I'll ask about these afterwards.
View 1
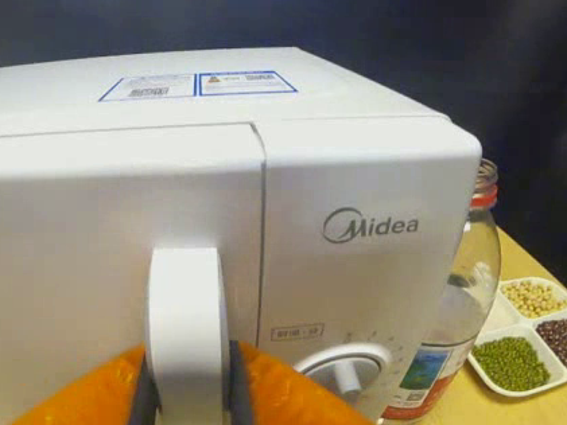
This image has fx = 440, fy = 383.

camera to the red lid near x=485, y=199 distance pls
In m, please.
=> approximately 0.178 m
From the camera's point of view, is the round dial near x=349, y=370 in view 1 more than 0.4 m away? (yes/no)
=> no
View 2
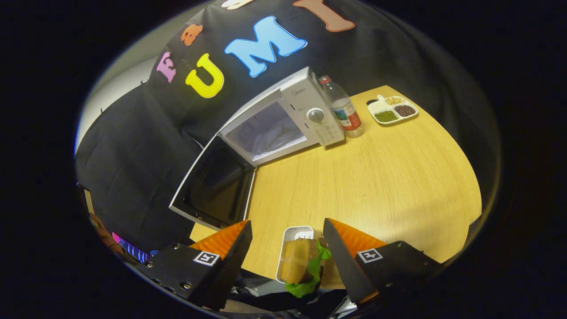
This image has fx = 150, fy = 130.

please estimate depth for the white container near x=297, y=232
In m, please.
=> approximately 0.301 m
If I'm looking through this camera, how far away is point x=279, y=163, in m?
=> approximately 0.530 m
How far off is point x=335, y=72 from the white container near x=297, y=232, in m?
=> approximately 0.688 m
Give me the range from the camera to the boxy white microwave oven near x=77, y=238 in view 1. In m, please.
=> approximately 0.111 m
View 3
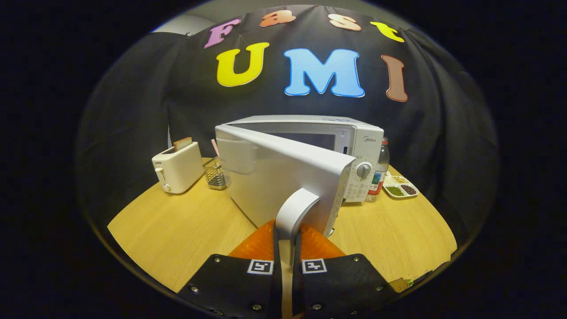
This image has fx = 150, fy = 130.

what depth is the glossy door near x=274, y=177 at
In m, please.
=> approximately 0.165 m
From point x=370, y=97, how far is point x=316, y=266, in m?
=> approximately 0.709 m
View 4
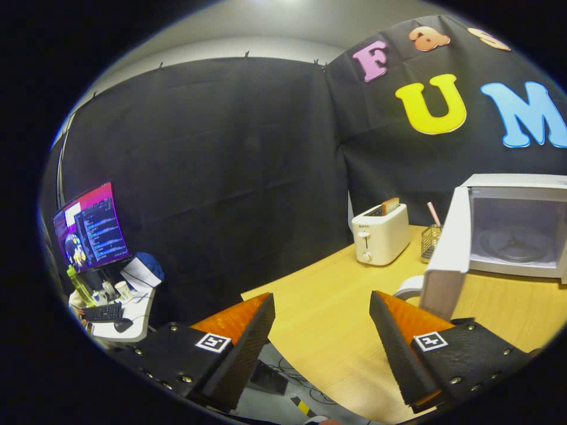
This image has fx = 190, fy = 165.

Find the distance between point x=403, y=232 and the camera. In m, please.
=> approximately 0.536 m
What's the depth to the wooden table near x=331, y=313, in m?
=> approximately 0.373 m
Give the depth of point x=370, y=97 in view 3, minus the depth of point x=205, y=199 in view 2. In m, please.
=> 0.170 m
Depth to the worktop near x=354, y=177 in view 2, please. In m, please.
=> approximately 0.318 m
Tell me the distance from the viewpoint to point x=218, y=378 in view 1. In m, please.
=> approximately 0.111 m
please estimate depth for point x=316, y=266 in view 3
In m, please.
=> approximately 0.062 m
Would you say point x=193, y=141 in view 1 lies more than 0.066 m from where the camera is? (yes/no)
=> yes
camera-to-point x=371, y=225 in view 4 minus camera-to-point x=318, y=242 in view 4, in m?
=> approximately -0.540 m
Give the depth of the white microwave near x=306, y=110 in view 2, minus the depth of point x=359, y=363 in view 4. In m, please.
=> 0.136 m
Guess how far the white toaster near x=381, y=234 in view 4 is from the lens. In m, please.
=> approximately 0.473 m
